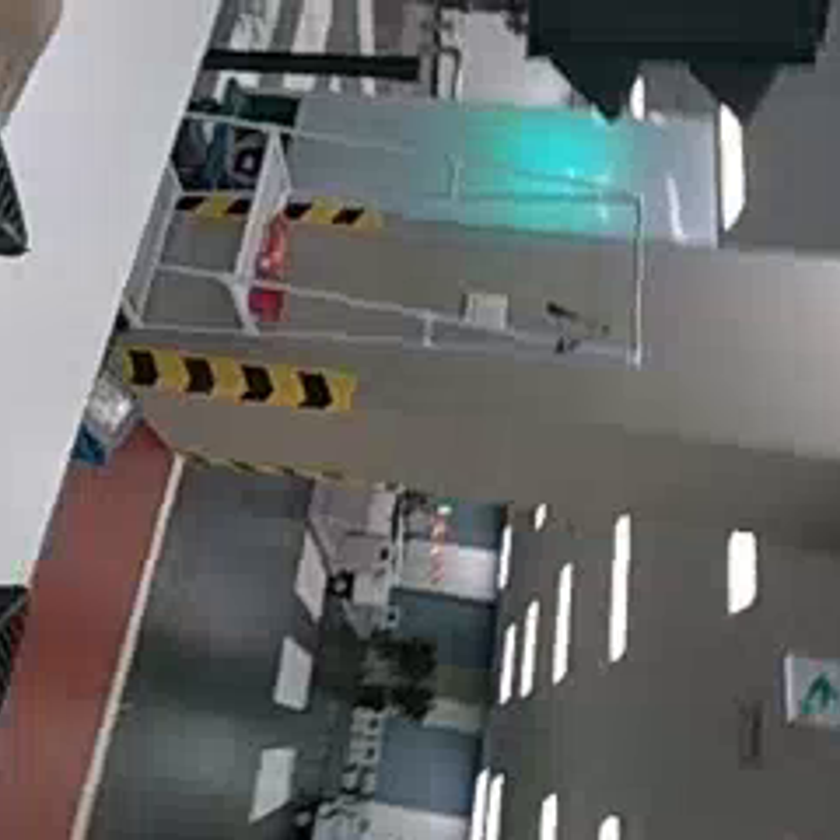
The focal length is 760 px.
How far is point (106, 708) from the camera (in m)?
2.997
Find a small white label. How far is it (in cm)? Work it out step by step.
Position in the image: (820, 680)
Endpoints: (824, 659), (824, 729)
Span in pixels = 729 − 659 = 70 px
True span ≈ 23.8 cm
Distance = focal length × true span / span in pixels = 760 × 23.8 / 70 = 258.4 cm
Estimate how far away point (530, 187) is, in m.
2.547
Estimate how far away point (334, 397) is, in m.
2.343
